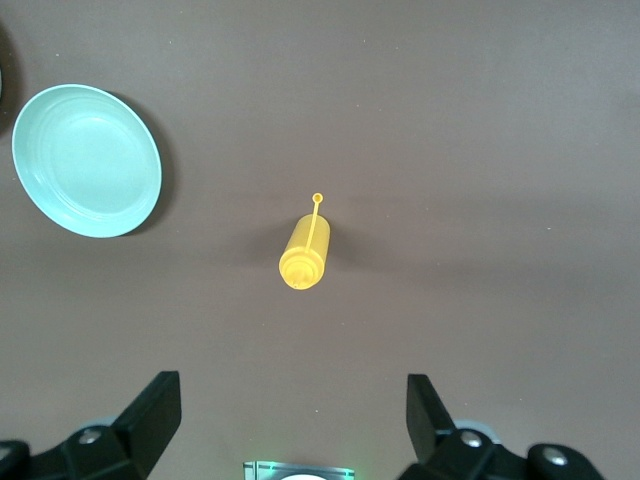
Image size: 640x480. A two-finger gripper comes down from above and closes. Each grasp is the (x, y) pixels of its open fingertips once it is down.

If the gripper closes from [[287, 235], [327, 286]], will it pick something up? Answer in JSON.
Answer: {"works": true}

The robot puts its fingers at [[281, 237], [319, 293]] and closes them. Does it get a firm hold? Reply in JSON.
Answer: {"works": true}

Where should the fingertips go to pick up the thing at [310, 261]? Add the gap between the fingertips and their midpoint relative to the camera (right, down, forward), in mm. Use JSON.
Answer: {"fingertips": [[265, 275], [339, 249]], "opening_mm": 86, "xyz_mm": [-22, 22, 409]}

